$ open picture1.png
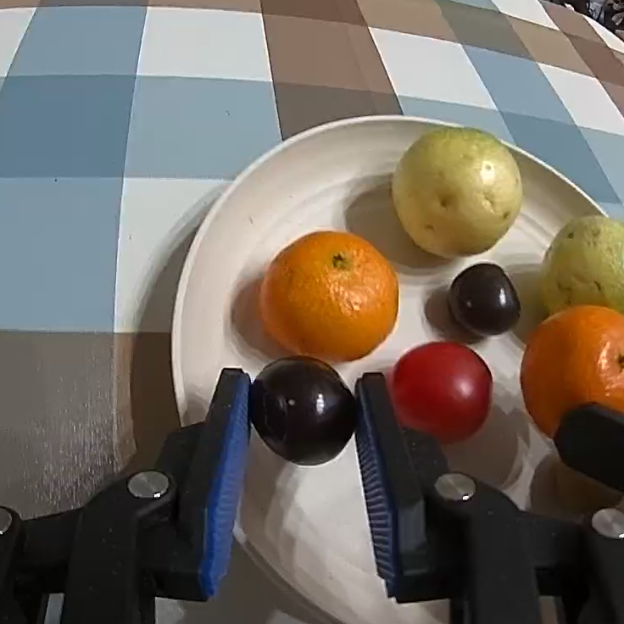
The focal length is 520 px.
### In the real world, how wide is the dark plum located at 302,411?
2.7 cm

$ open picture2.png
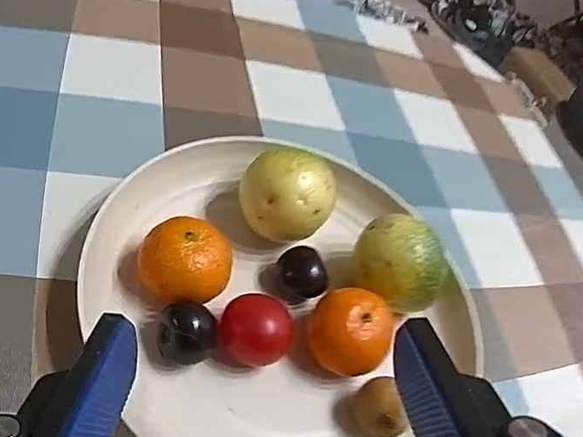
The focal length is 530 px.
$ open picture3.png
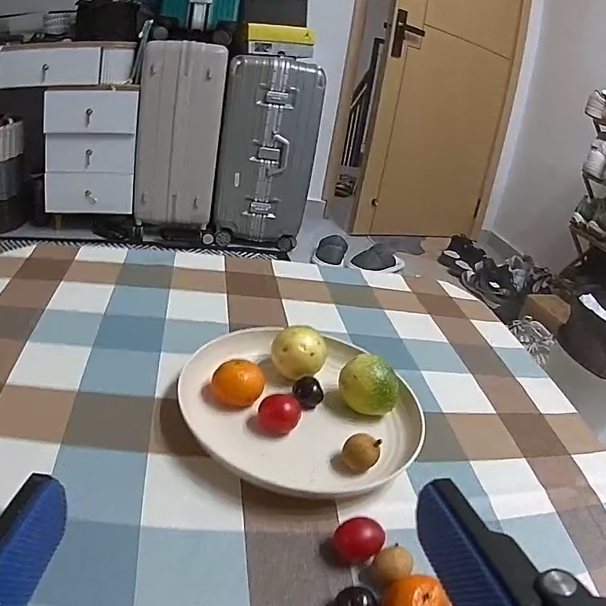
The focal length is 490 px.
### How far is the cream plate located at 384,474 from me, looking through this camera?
34.0 cm

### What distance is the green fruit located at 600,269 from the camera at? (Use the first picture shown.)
16.2 cm

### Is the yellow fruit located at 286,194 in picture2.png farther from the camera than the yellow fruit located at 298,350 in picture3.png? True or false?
false

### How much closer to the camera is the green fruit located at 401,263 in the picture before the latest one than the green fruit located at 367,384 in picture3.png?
13.6 cm

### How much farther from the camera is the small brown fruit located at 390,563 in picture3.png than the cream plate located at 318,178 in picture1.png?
6.8 cm

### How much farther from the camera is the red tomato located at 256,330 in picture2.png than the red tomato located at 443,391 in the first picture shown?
7.6 cm

